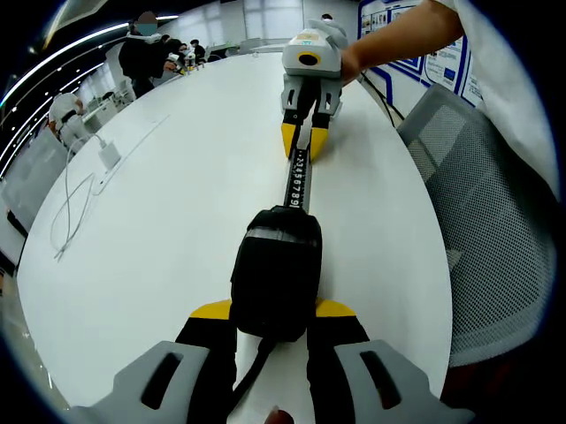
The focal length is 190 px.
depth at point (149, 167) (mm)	269
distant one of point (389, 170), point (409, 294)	point (389, 170)
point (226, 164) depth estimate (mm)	254
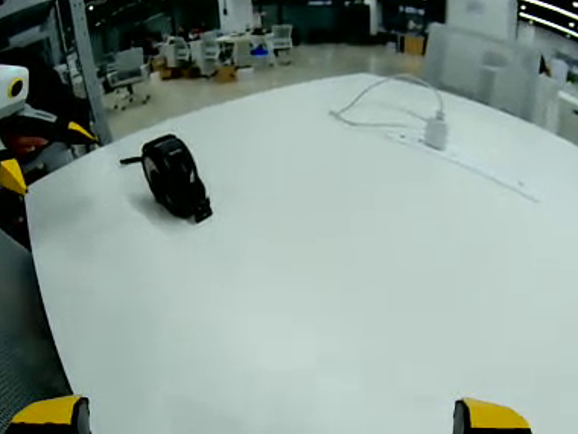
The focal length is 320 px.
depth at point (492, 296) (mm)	254
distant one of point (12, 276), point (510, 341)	point (12, 276)
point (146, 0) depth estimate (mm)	4054
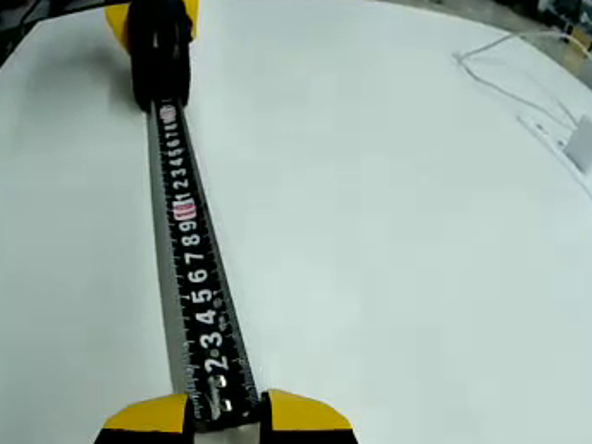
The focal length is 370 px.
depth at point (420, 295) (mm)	181
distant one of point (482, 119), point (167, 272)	point (482, 119)
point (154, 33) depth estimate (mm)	221
